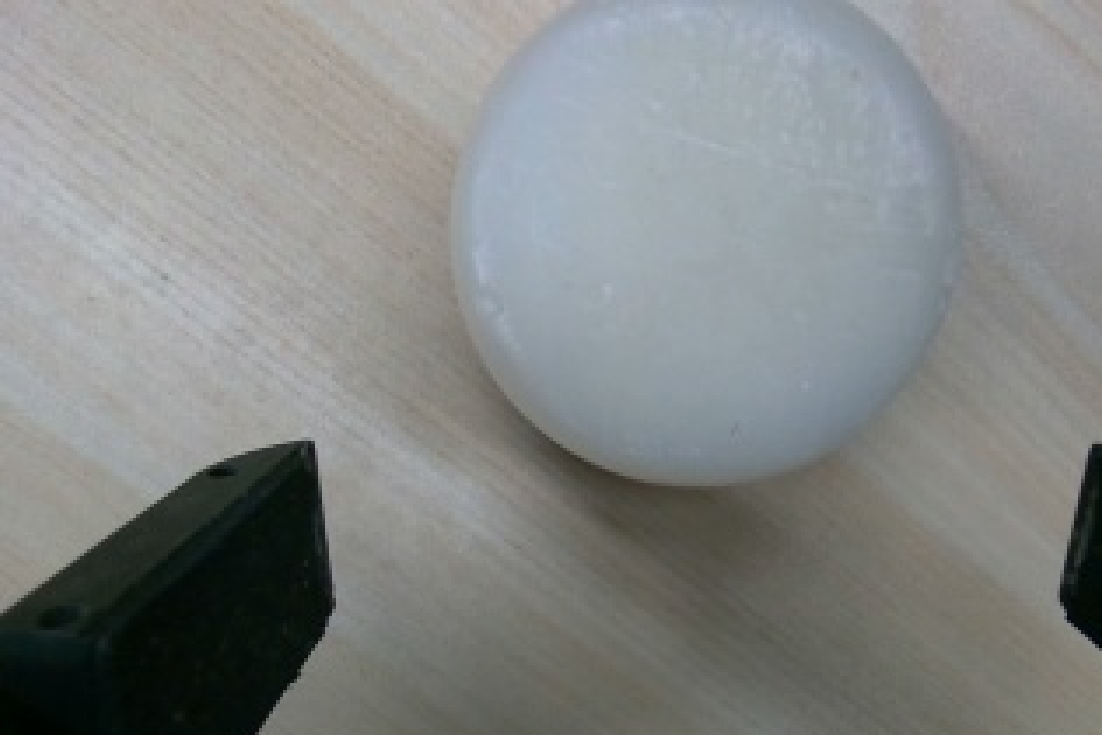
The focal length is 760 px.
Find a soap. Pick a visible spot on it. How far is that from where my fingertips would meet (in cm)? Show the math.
Where the fingertips would meet: pixel (688, 463), depth ≈ 11.2 cm
Soap: pixel (704, 239), depth ≈ 9.7 cm
Forward = object depth - fingertip depth = 9.7 - 11.2 = -1.5 cm
Right of the fingertips ≈ 0.1 cm
Down from the fingertips ≈ -2.9 cm
Straight-line distance = √(forward² + right² + down²) = √((-1.5)² + 0.1² + (-2.9)²) = 3.3 cm
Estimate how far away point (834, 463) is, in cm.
14.0
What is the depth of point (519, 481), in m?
0.139
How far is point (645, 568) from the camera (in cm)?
14.3
